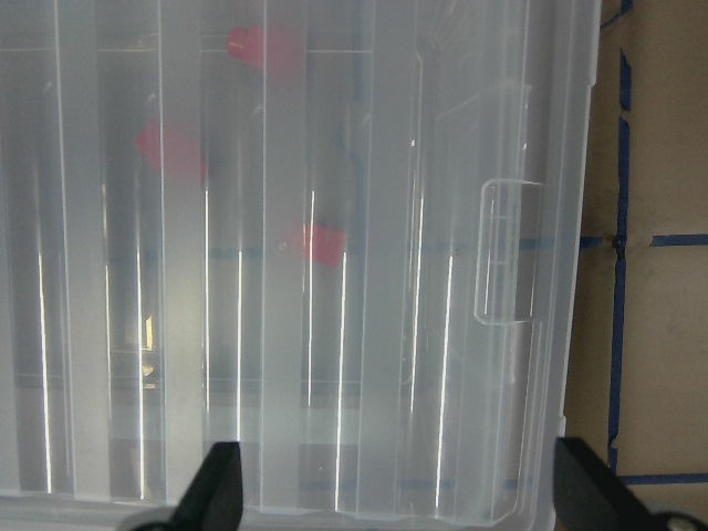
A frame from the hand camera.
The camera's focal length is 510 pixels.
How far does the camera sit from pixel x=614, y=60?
0.456 meters

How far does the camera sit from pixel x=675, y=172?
0.469 meters

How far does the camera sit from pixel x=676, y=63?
0.455 meters

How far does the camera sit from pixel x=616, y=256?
0.479 meters

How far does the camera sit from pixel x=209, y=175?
0.416 meters

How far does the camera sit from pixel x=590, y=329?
0.488 meters

